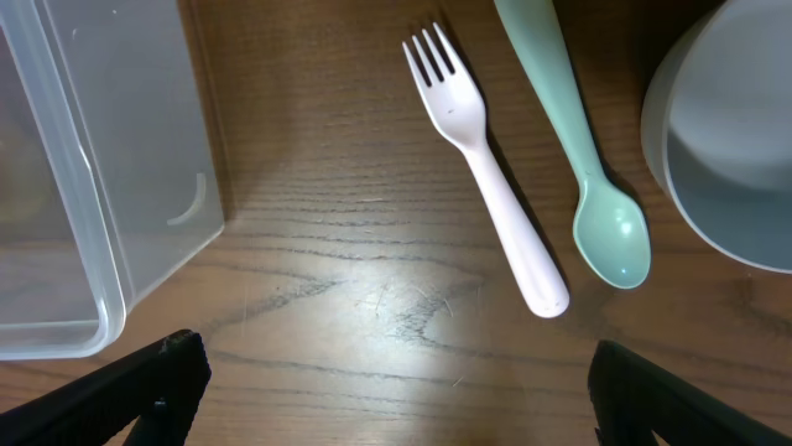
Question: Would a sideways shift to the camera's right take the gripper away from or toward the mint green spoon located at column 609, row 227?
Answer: Toward.

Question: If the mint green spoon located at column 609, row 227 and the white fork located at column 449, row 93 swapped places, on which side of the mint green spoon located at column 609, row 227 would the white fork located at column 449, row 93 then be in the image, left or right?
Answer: Right.

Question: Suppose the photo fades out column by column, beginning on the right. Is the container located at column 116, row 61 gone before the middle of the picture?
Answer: No.

